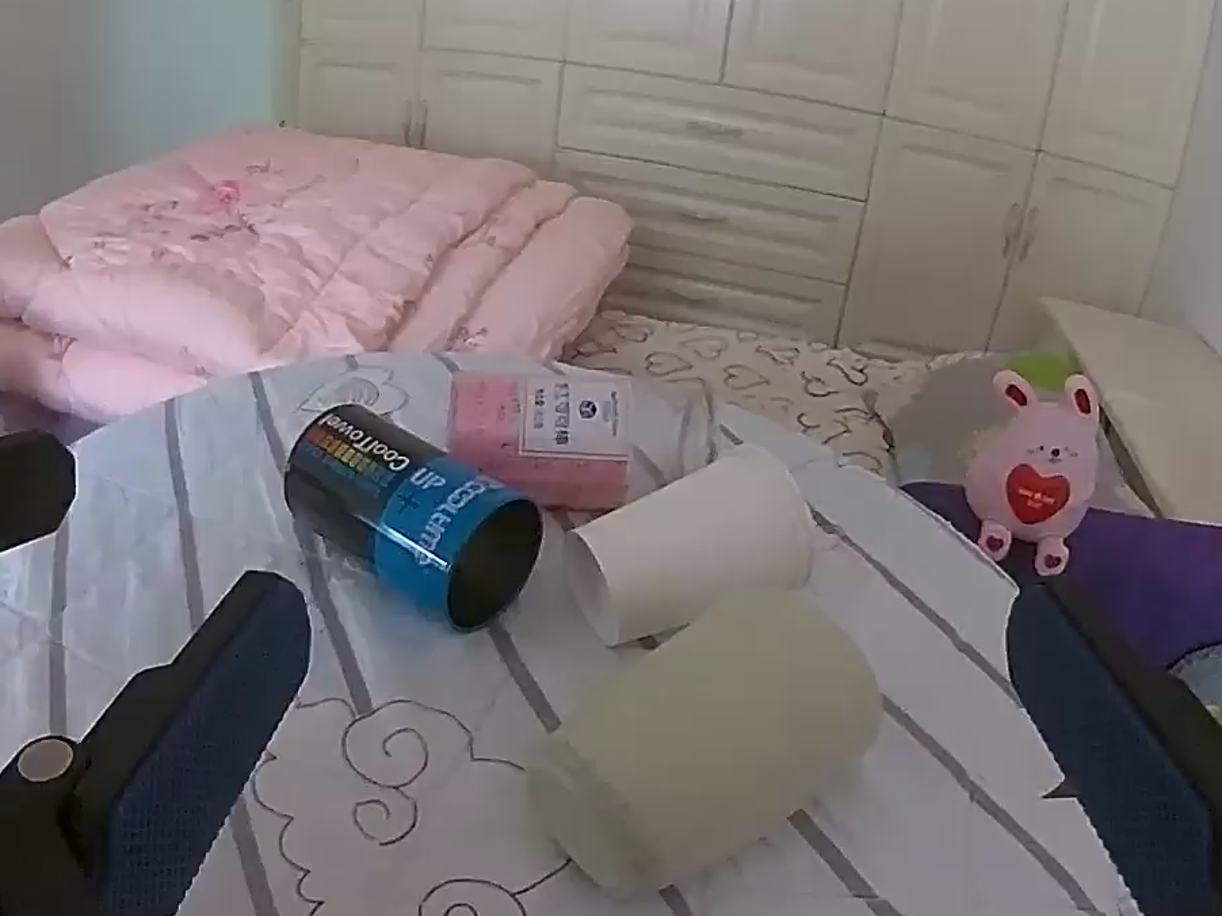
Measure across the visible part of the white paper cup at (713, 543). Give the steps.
Actual size ~ 11.0 cm
Edge pixels: (581, 610), (804, 498)
Apparent size = sqrt((804 - 581)**2 + (610 - 498)**2) = 250 px
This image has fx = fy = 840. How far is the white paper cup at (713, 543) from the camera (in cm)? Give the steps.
Depth = focal length * actual size / apparent size = 840 * 11.0 / 250 = 37.0 cm
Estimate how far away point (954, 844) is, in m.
0.255
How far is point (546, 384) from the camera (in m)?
0.411
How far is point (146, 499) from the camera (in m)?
0.371
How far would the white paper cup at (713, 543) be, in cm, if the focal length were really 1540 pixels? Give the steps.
Depth = focal length * actual size / apparent size = 1540 * 11.0 / 250 = 67.8 cm
